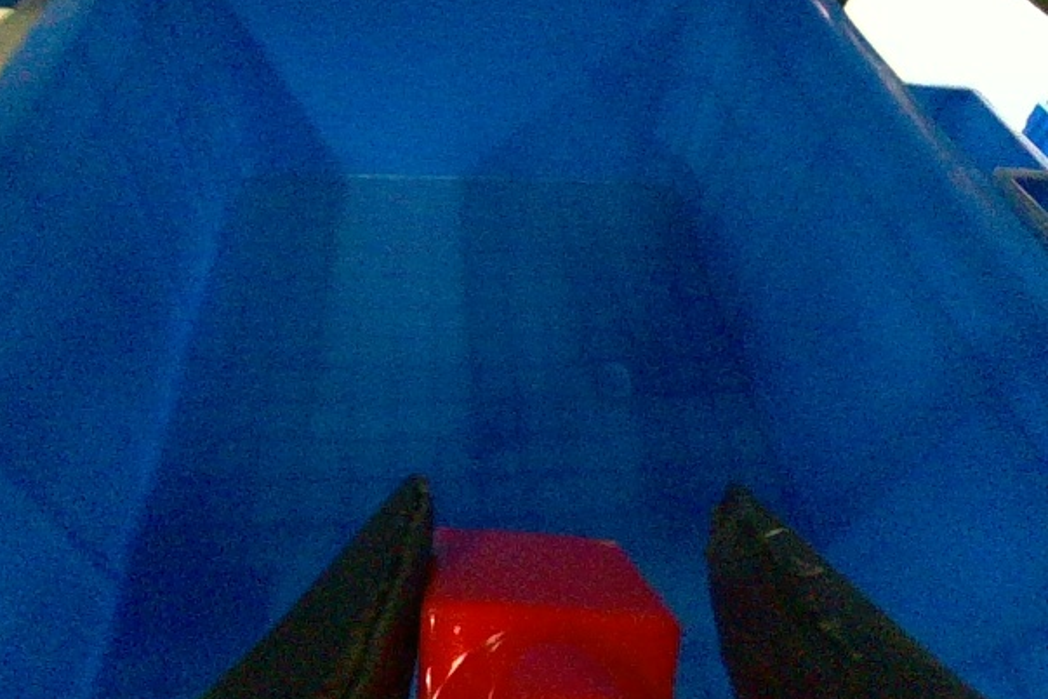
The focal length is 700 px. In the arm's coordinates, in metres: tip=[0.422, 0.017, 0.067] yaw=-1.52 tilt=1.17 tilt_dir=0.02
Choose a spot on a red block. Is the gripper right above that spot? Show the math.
Red block: at (536, 644)
Spot straight below the gripper: (563, 514)
Offset right in the image ~ -0.006 m
Offset up in the image ~ -0.021 m
Image right, in the arm's axes = (cos(yaw), sin(yaw)) = (cos(-1.52), sin(-1.52)) = (0.051, -0.999)
Image up, in the arm's axes = (-sin(yaw), cos(yaw)) = (0.999, 0.051)
Move = offset right * image right + offset up * image up = -0.006 * (0.051, -0.999) + (-0.021) * (0.999, 0.051) = (-0.021, 0.005) m
Goal = tip + move = (0.422, 0.017) + (-0.021, 0.005) = (0.401, 0.022) m
Distance to move = sqrt((-0.021)**2 + 0.005**2) = 0.022 m
Lined up (within 0.02 m)? 0.022 >= 0.02, so no
